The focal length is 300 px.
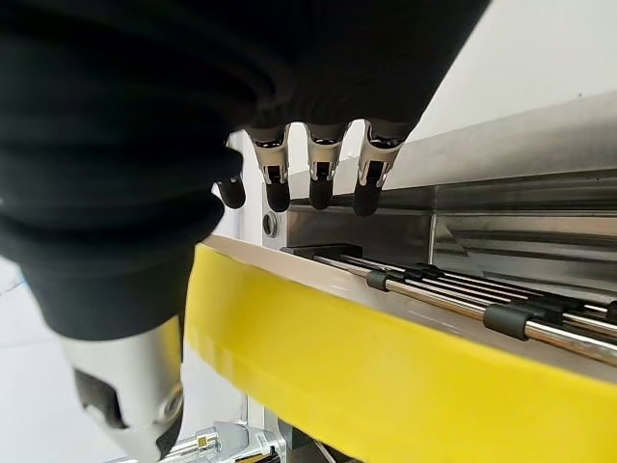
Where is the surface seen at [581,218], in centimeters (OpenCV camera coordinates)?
(13.4, -1.3, 14.1)

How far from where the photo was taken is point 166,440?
3.23 inches

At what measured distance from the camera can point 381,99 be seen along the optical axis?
2.97 inches

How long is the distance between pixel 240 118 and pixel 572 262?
6.75 inches

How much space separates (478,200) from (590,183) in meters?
0.05

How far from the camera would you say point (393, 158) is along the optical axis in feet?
0.42

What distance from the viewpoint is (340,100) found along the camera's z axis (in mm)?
75

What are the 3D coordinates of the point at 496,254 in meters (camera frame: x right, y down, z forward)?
(0.115, 0.004, 0.174)

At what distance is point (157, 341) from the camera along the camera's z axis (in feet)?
0.22

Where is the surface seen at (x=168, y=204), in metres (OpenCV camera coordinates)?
(-0.023, -0.008, 0.055)

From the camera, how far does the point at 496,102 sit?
160 mm

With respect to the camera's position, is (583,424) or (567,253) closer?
(583,424)

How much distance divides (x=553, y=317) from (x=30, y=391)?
47.0 centimetres

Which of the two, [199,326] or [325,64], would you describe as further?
[199,326]

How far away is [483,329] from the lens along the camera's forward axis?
0.332 feet

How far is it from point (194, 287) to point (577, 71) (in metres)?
0.18

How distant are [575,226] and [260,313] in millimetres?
154

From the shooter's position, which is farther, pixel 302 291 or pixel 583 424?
pixel 302 291

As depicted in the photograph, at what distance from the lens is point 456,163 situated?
0.522 ft

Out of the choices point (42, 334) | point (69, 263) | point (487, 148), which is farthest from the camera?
point (42, 334)

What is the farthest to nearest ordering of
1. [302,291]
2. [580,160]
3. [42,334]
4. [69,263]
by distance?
[42,334]
[580,160]
[302,291]
[69,263]

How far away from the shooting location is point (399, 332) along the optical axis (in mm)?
74

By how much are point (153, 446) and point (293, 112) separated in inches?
3.69
